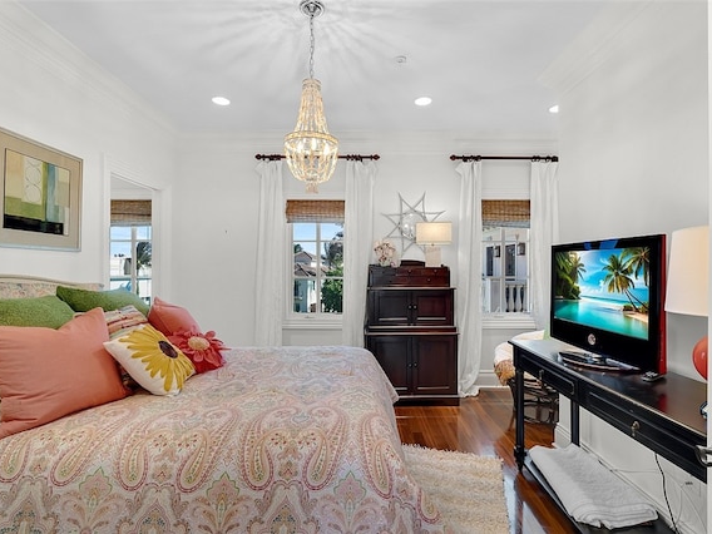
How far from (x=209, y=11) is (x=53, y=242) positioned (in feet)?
5.84

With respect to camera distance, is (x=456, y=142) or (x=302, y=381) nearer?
(x=302, y=381)

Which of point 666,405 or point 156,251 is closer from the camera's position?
point 666,405

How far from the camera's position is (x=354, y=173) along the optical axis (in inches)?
164

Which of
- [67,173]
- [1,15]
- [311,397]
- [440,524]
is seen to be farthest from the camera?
[67,173]

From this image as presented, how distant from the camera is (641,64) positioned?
2.03 m

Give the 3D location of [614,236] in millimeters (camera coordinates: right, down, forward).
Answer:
(1541, -183, 2225)

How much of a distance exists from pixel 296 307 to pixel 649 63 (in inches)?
145

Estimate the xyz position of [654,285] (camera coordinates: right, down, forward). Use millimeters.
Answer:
(1298, 79, 1620)

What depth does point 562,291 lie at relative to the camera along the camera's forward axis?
2339 mm

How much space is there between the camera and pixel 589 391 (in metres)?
1.75

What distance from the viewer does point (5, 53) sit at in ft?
7.28

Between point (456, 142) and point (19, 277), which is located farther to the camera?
point (456, 142)

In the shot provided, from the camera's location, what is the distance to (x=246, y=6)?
2.18 metres

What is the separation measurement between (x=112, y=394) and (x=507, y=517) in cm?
201

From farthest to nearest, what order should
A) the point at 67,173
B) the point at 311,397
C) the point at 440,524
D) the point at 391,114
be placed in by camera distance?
1. the point at 391,114
2. the point at 67,173
3. the point at 311,397
4. the point at 440,524

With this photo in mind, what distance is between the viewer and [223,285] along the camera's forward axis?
4.29 m

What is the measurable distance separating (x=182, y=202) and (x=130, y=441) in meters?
3.45

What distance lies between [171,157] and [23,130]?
1802 mm

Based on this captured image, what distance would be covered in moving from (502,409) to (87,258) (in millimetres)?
3756

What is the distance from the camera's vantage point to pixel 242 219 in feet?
14.0

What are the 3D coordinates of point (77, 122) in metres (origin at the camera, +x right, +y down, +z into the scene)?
(-2.01, -1.05, 2.77)

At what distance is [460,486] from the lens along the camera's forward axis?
226 cm
